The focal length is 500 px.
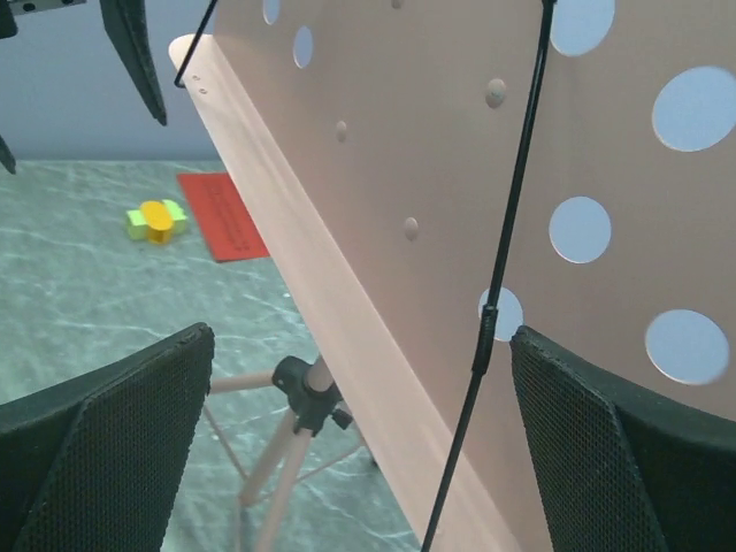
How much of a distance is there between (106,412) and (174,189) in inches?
32.62

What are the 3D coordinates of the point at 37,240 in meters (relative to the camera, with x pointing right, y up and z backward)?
(-0.453, 0.048, -0.686)

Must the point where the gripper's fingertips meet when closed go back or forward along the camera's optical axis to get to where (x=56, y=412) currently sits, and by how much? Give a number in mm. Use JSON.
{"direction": "back", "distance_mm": 67}

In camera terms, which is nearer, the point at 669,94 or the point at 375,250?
the point at 669,94

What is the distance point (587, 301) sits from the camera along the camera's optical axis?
6.02 inches

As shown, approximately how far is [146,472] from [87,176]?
32.26 inches

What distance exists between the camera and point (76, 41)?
27.94 inches

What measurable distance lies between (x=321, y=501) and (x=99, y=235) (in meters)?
0.490

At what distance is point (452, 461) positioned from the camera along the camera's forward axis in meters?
0.178

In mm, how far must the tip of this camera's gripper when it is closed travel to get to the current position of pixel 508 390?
65

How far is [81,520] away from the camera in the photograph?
0.087m

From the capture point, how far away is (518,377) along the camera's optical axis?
0.140m

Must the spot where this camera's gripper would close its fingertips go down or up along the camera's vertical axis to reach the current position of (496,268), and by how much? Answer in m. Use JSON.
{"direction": "up", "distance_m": 0.021}

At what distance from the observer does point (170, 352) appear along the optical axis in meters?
0.122

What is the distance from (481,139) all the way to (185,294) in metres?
0.631

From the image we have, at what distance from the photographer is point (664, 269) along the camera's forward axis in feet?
0.444

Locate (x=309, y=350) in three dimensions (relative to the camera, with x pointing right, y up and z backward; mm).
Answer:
(-86, -110, -744)

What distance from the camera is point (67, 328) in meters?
0.623

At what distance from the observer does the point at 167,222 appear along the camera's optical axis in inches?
29.64

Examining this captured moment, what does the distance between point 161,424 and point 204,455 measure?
1.710 feet

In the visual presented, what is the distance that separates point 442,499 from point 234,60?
27.0cm

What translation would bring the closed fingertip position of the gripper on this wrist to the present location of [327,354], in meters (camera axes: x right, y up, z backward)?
(-0.015, -0.015, -0.062)

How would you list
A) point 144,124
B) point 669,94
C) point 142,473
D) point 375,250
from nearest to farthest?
point 142,473, point 669,94, point 375,250, point 144,124

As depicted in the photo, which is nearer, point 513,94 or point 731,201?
point 731,201

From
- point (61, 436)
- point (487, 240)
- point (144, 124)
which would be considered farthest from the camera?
point (144, 124)

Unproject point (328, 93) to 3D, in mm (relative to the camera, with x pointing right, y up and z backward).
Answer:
(-19, 87, -238)
